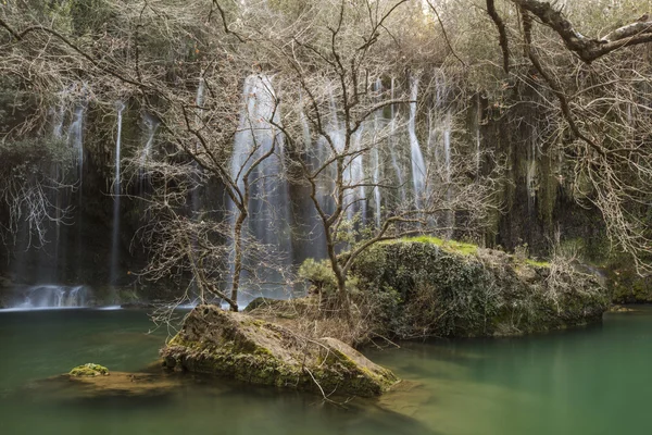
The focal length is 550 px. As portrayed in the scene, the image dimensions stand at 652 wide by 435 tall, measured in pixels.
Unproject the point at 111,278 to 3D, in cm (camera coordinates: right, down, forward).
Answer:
(-627, 179, 1594)

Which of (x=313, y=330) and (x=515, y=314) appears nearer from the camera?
(x=313, y=330)

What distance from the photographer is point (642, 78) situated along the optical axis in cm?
320

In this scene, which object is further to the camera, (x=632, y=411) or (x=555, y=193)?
(x=555, y=193)

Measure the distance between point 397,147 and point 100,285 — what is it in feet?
30.9

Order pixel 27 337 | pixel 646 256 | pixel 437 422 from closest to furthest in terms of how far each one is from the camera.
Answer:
pixel 437 422
pixel 27 337
pixel 646 256

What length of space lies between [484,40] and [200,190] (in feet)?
29.4

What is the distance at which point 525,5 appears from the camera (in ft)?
10.3

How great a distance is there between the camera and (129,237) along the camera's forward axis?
623 inches

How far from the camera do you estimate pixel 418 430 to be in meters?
5.17

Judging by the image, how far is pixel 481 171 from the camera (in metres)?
16.1

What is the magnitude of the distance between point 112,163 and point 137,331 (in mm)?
5565

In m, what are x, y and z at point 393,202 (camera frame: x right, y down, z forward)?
(1.86, -0.40, 14.98)

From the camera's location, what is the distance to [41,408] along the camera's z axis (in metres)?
5.70

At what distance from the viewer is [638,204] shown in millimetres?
14164

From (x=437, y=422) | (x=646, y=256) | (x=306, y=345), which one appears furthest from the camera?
(x=646, y=256)

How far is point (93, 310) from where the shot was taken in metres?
14.3

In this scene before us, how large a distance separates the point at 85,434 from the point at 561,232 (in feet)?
46.0

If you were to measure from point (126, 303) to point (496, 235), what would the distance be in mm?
10569

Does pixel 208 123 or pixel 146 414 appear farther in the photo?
pixel 208 123

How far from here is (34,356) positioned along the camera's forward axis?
8.55 meters

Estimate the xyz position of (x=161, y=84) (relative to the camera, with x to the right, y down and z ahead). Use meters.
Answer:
(-2.42, -1.96, 8.02)

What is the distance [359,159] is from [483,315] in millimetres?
6003
